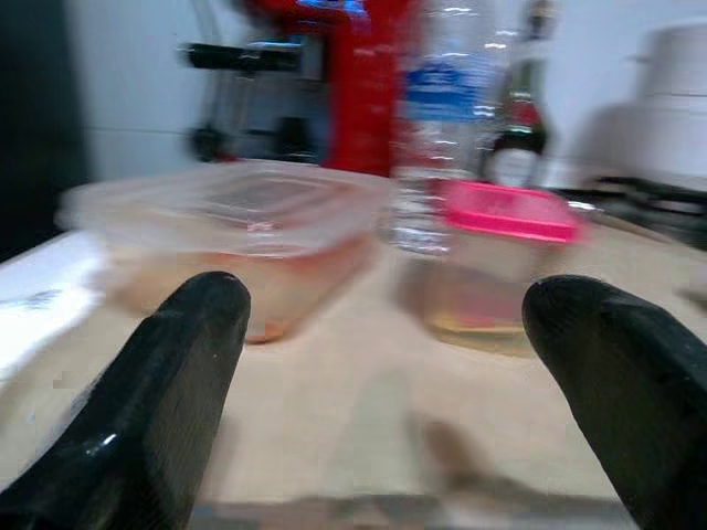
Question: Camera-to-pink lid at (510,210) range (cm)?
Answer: 21.2

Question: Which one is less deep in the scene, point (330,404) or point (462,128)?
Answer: point (330,404)

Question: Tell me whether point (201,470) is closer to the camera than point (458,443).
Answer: yes

